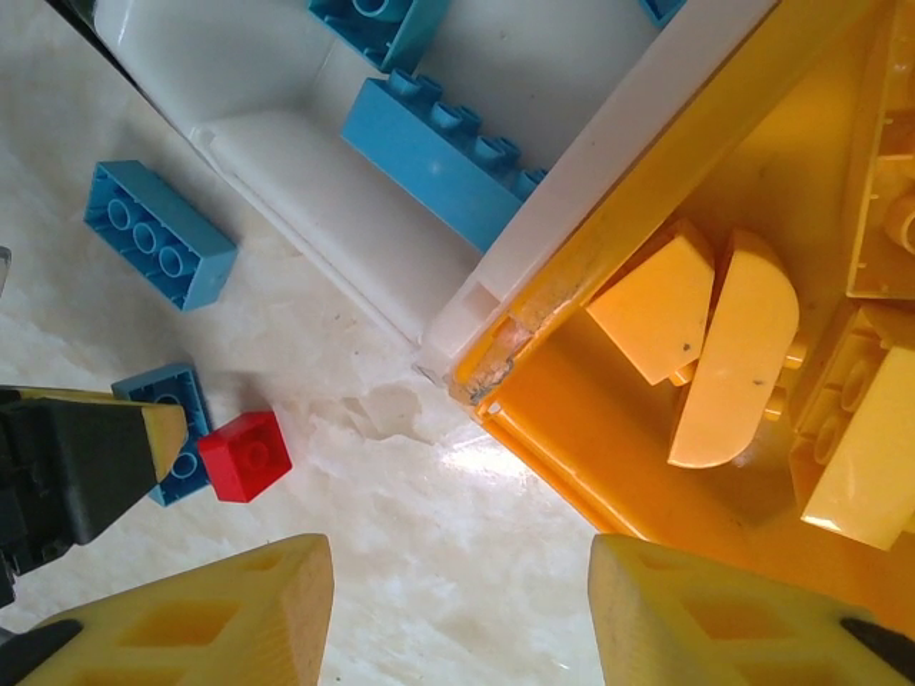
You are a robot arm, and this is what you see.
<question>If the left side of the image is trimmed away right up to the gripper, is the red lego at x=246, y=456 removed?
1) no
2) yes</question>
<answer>2)</answer>
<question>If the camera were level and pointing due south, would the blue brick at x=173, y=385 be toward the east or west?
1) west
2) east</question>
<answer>2)</answer>
